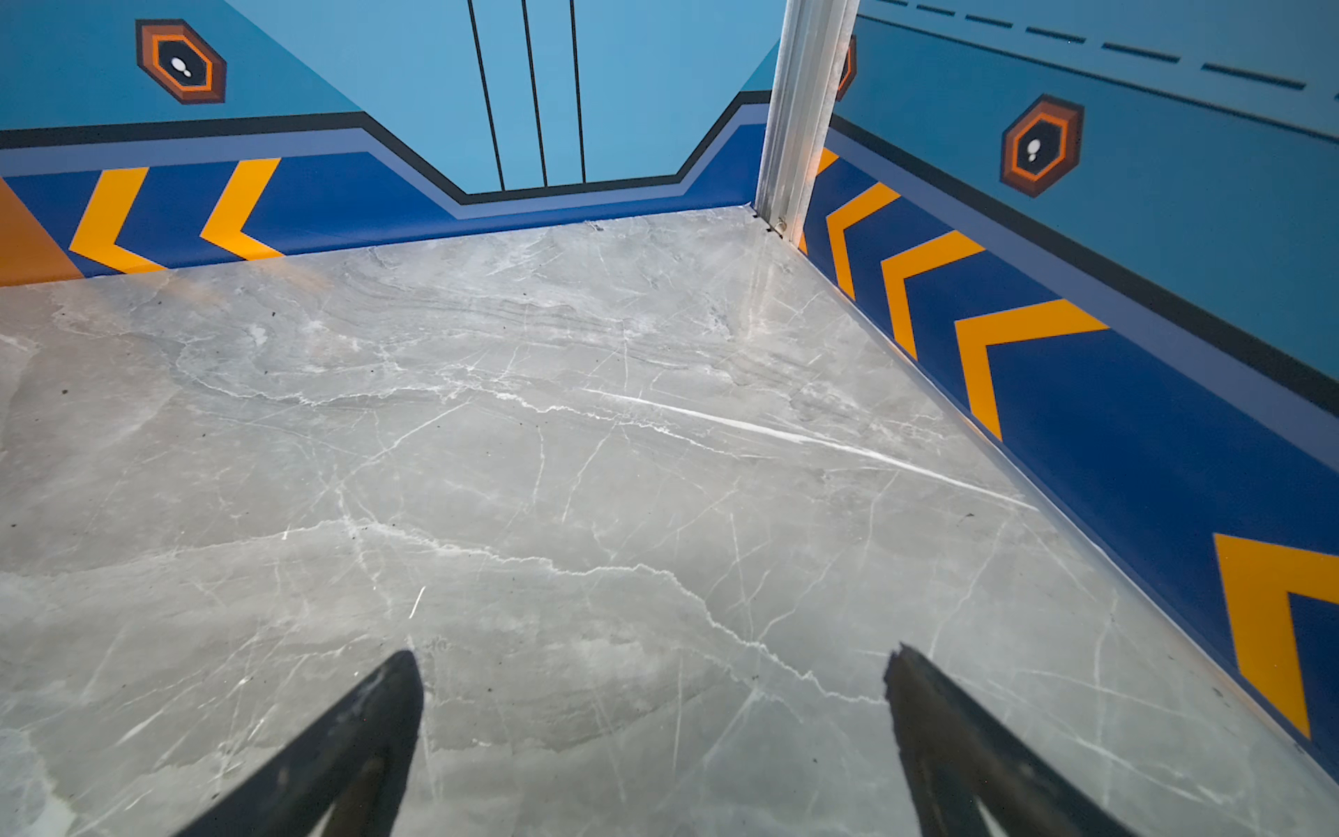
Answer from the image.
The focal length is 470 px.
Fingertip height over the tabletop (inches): 3.3
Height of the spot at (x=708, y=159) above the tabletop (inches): 1.0
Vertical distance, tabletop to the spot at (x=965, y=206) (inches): 2.4
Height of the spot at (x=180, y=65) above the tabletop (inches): 4.3
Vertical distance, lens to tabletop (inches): 7.3
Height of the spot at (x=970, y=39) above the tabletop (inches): 5.5
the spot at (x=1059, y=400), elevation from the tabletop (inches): 0.0
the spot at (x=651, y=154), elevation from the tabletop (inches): 1.3
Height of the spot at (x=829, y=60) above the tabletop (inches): 4.2
